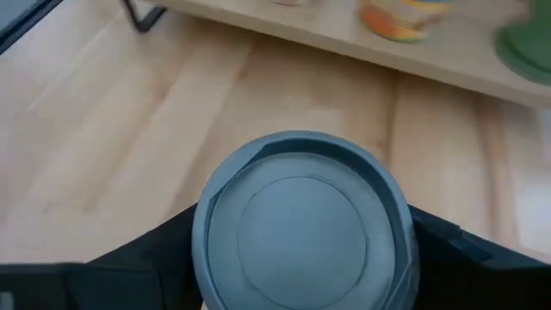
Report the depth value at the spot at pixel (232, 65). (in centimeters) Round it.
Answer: around 25 cm
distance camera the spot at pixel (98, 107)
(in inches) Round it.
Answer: around 9 in
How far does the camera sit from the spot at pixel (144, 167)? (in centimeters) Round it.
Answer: around 20 cm
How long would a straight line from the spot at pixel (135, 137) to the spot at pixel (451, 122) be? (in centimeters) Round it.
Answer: around 26 cm
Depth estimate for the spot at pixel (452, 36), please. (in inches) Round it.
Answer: around 9 in
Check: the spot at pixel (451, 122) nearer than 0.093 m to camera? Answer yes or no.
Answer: no
